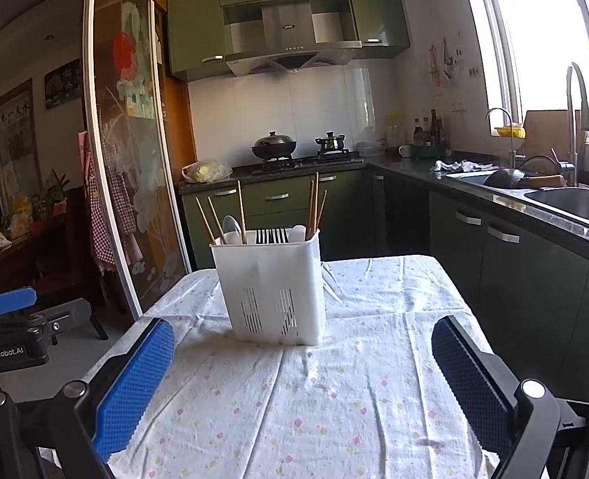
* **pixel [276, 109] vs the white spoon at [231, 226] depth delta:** 1.9 m
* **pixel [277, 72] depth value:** 2.3 m
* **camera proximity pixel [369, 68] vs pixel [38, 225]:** Pixel [38, 225]
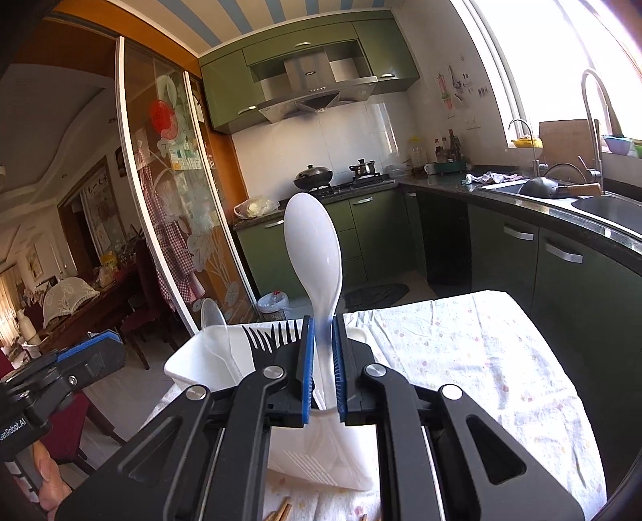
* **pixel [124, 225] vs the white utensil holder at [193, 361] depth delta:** 2.2 m
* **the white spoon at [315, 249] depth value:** 0.1 m
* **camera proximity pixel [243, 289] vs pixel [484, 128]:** Pixel [484, 128]
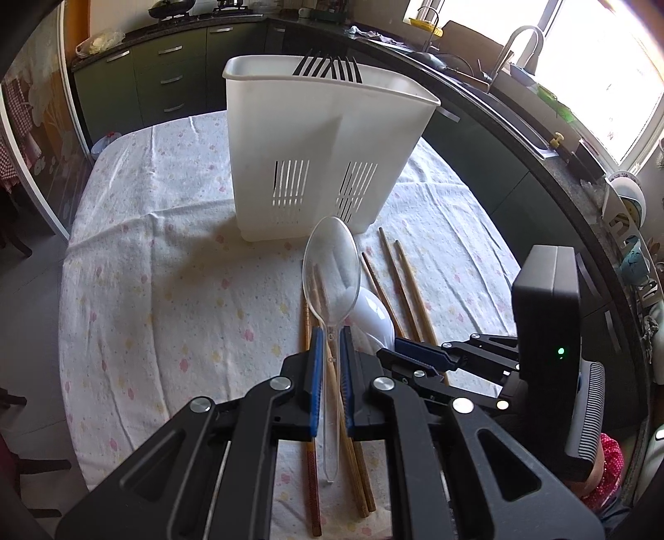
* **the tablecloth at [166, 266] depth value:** 0.2 m
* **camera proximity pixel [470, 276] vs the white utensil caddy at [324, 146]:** The white utensil caddy at [324, 146]
